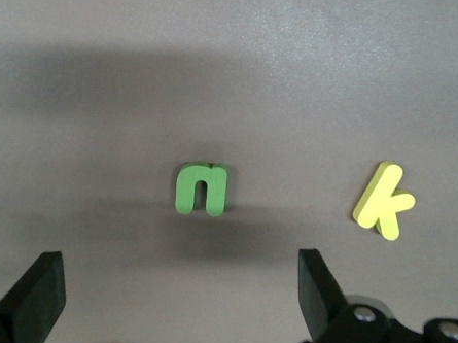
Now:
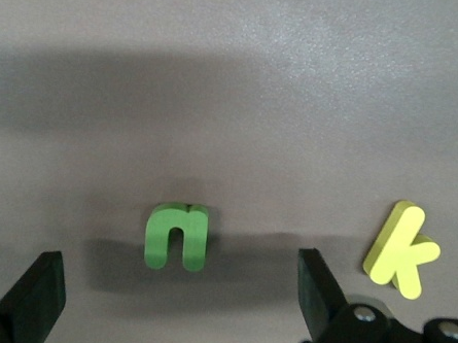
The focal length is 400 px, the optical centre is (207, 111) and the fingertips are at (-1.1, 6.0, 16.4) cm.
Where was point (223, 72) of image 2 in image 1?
[240, 55]
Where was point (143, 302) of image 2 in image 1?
[169, 245]
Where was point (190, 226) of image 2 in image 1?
[213, 179]
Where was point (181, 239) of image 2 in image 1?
[205, 190]
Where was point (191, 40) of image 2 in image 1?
[213, 29]
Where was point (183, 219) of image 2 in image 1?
[207, 174]
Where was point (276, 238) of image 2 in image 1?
[282, 191]
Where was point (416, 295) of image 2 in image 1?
[395, 237]
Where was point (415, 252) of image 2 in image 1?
[394, 202]
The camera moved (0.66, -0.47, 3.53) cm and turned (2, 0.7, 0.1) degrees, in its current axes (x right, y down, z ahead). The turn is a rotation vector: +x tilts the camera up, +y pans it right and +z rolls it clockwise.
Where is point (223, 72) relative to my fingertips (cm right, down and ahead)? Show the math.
Match in image 1: (240, 55)
Lens distortion: small, but the parallax is too slight for a reliable depth
Estimated depth: about 15.0 cm
Right of the camera = (x - centre x) * depth / focal length = (223 - 207) * 15.0 / 400 = 0.6 cm
Down from the camera = (y - centre y) * depth / focal length = (72 - 111) * 15.0 / 400 = -1.5 cm
Offset = (right, down, depth) - fingertips = (0.6, -1.5, 15.0) - (-1.1, 6.0, 16.4) = (1.7, -7.5, -1.4) cm
Between the fingers? no
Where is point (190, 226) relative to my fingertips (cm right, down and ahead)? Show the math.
Match in image 1: (213, 179)
Lens distortion: small
With the camera's turn undone = (213, 179) rotated by (-2, -0.7, -0.1) degrees = (208, 193)
Parallax in y = 193 - 226 = -33 px
Pixels from centre = 193 - 111 = 82 px
Depth = (focal length * move down - pixels from centre * move ahead) / parallax = (400 * (-0.47) - 82 * 3.53) / (-33) = (-188 - 289.46) / (-33) = -477.46 / (-33) = 14.5 cm
Right of the camera = (x - centre x) * depth / focal length = (190 - 207) * 14.5 / 400 = -0.6 cm
Down from the camera = (y - centre y) * depth / focal length = (226 - 111) * 14.5 / 400 = 4.2 cm
Offset = (right, down, depth) - fingertips = (-0.6, 4.2, 14.5) - (-1.1, 6.0, 16.4) = (0.5, -1.8, -1.9) cm
Between the fingers? no
